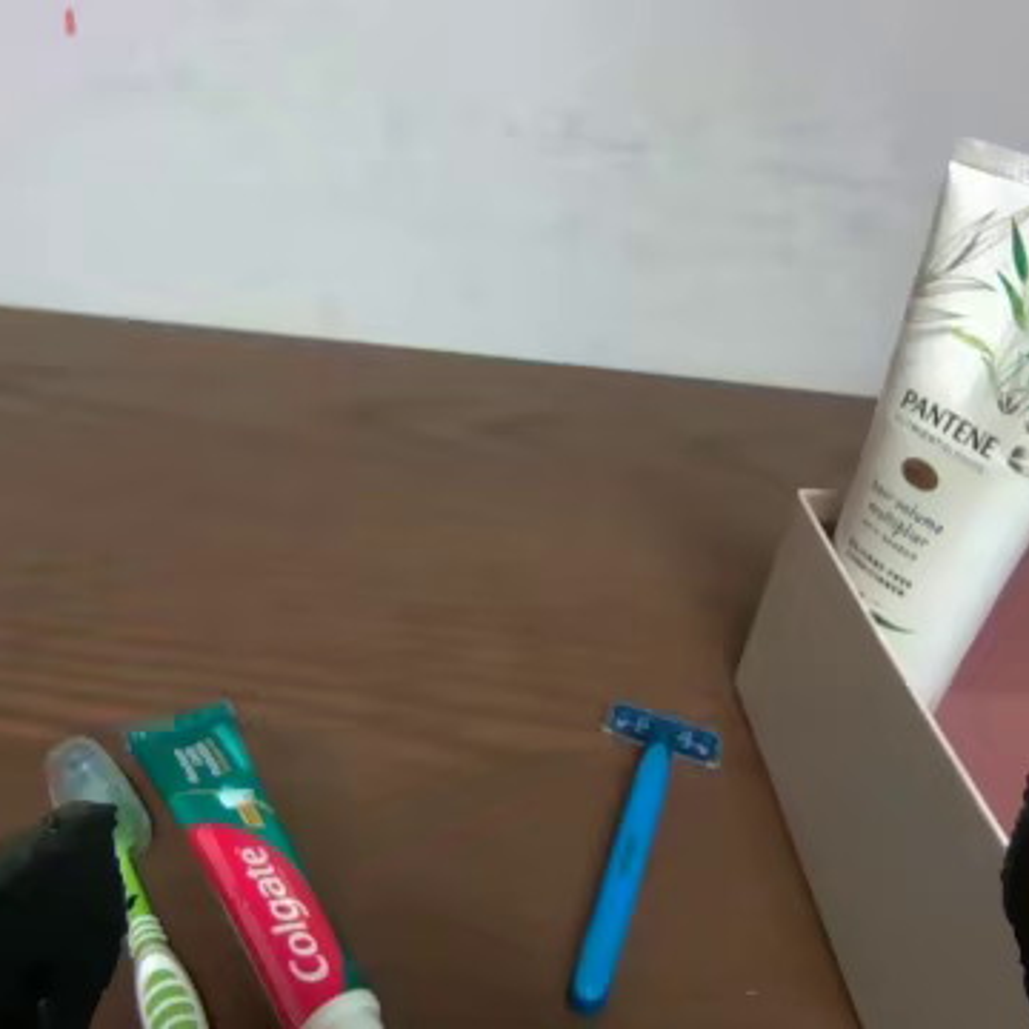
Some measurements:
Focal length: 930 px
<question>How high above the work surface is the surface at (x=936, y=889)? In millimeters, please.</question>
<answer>65 mm.</answer>
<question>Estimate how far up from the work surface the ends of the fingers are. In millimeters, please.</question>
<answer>163 mm.</answer>
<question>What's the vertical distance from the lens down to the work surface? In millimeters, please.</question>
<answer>242 mm.</answer>
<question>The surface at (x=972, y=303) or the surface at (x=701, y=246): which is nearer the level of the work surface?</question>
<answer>The surface at (x=701, y=246).</answer>
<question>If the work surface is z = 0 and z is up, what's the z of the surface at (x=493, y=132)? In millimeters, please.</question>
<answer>138 mm.</answer>
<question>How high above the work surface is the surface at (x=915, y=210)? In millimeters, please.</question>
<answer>128 mm.</answer>
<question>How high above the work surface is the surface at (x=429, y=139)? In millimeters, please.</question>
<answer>129 mm.</answer>
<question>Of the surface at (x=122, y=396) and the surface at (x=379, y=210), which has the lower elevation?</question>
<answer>The surface at (x=122, y=396).</answer>
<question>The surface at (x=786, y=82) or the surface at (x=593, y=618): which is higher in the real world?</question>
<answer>The surface at (x=786, y=82).</answer>
